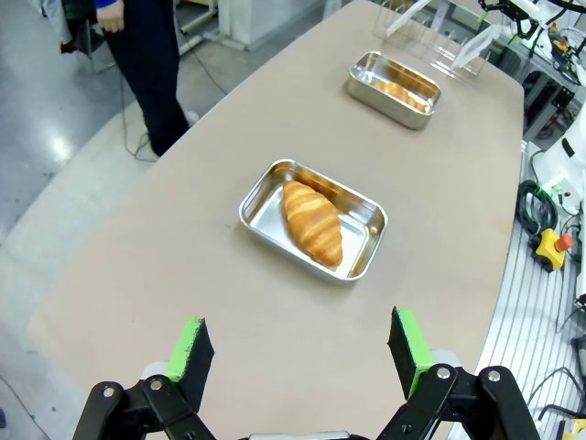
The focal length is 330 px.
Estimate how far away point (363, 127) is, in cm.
60.0
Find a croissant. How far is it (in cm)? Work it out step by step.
Position in the image: (314, 225)
Endpoints: (289, 229), (338, 218)
Span in the image = sqrt((338 - 289)^2 + (229 - 218)^2) = 50 px
Real span ≈ 7.0 cm
Depth = focal length * real span / span in the image = 330 * 7.0 / 50 = 46.2 cm
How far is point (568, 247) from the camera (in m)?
0.595
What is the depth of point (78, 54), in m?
1.975
